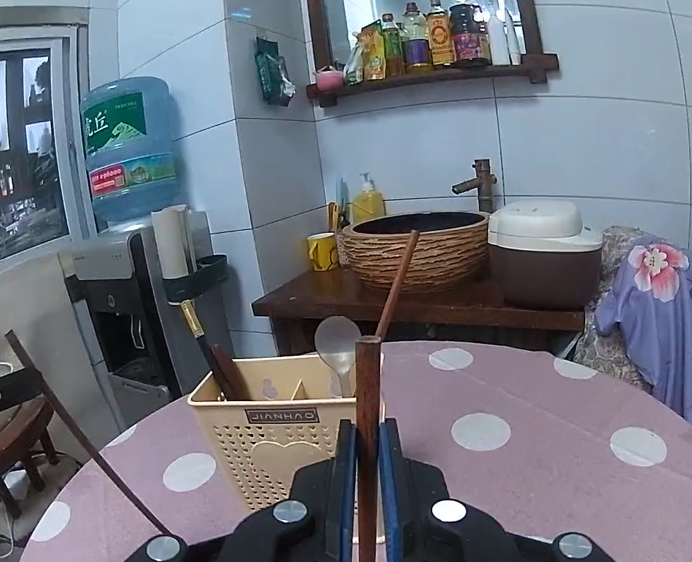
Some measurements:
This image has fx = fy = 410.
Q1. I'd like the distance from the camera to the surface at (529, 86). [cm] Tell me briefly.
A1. Looking through the camera, the surface at (529, 86) is about 101.4 cm away.

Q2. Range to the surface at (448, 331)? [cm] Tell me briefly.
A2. Relative to the camera, the surface at (448, 331) sits at a depth of 88.5 cm.

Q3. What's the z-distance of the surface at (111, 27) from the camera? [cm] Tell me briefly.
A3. From the viewpoint of this photo, the surface at (111, 27) is 106.6 cm away.

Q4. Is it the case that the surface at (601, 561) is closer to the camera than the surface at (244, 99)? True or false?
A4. true

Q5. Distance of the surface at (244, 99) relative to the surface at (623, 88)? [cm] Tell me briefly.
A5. Measured in 3D, the distance from the surface at (623, 88) to the surface at (244, 99) is 106.5 cm.

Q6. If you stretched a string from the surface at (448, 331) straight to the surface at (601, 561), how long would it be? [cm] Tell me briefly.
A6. The surface at (448, 331) and the surface at (601, 561) are 85.8 cm apart.

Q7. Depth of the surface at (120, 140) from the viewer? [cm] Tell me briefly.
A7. The surface at (120, 140) sits 90.0 cm from the camera.

